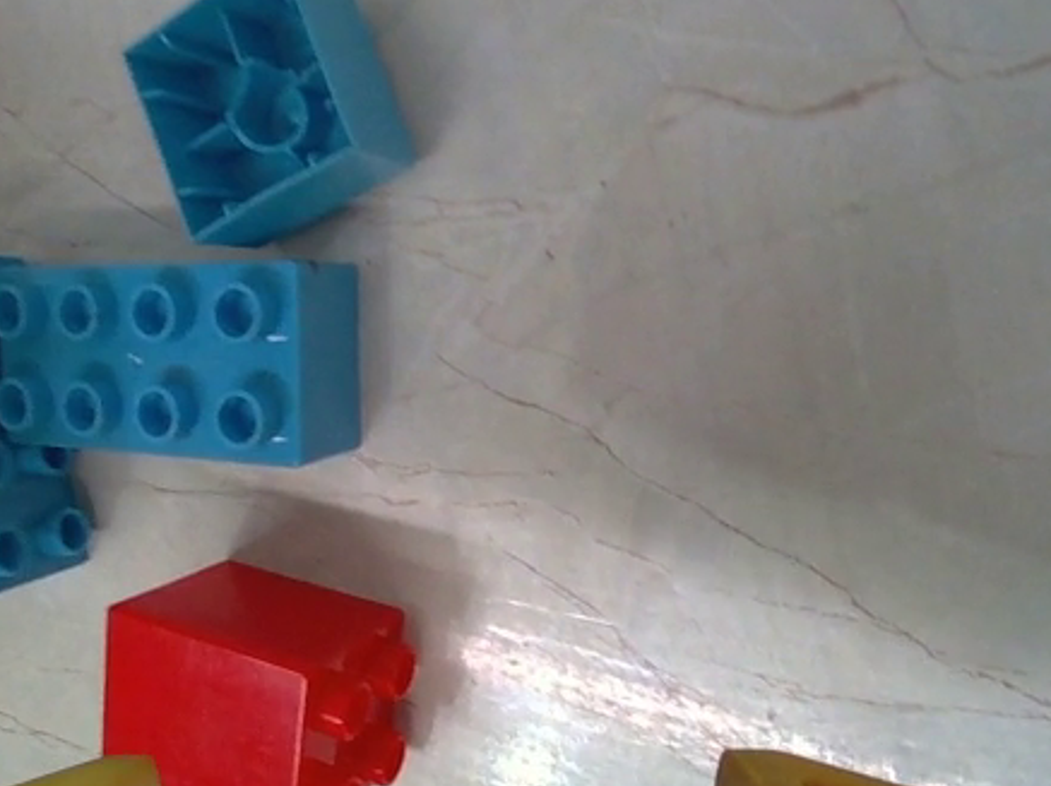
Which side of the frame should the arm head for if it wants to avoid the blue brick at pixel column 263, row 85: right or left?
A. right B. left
A
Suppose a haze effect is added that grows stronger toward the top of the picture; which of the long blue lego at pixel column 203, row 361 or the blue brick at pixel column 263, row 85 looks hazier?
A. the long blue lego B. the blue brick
B
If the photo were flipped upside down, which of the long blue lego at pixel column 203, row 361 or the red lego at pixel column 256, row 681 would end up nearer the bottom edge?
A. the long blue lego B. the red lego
A
